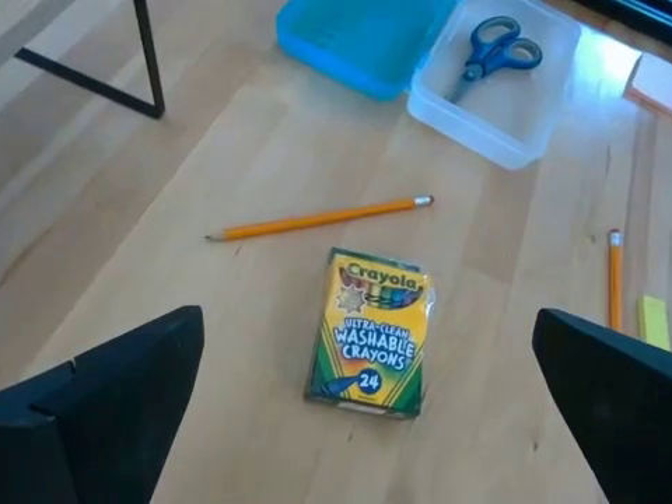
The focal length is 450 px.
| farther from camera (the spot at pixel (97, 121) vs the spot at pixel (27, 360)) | the spot at pixel (97, 121) |
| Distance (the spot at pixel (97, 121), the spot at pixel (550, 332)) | 37.1 centimetres |
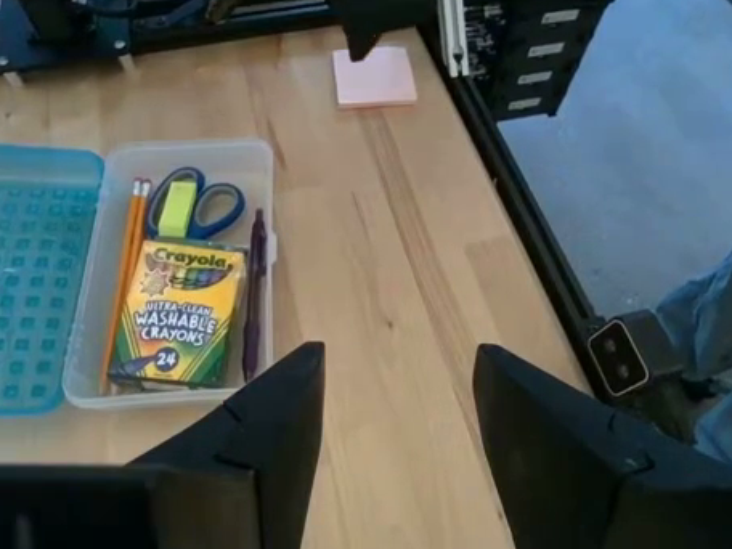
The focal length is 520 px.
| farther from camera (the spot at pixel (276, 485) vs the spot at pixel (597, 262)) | the spot at pixel (597, 262) |
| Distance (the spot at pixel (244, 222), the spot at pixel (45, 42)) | 28.2 centimetres |
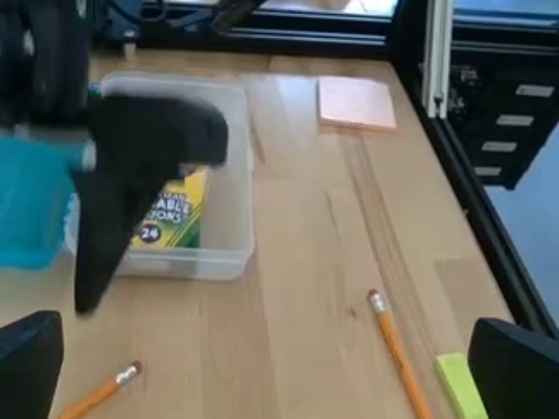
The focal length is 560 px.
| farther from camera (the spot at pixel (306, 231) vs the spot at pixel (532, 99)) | the spot at pixel (532, 99) |
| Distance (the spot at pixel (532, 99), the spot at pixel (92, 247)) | 64.1 centimetres |
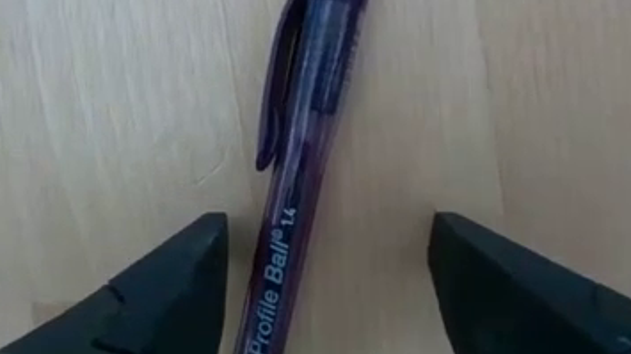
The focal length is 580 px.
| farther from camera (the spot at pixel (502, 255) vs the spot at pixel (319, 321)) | the spot at pixel (319, 321) |
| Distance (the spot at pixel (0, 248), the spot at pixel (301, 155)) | 6.2 centimetres |
